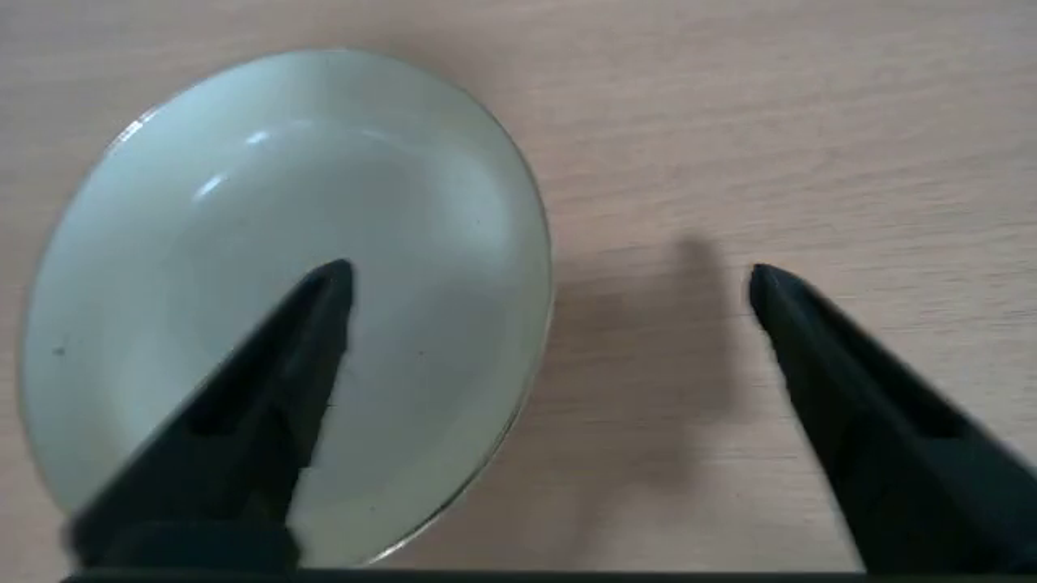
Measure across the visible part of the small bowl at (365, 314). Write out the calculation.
Actual size ~ 15.4 cm
Endpoints: (49, 245), (540, 353)
Apparent size = sqrt((540 - 49)**2 + (353 - 245)**2) = 503 px
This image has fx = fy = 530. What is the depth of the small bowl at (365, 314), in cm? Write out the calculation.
Depth = focal length * actual size / apparent size = 530 * 15.4 / 503 = 16.2 cm
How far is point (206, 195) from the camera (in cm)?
17.9
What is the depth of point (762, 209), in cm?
16.0
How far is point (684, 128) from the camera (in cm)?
17.2
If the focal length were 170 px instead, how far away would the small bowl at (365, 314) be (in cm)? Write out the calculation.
Depth = focal length * actual size / apparent size = 170 * 15.4 / 503 = 5.2 cm
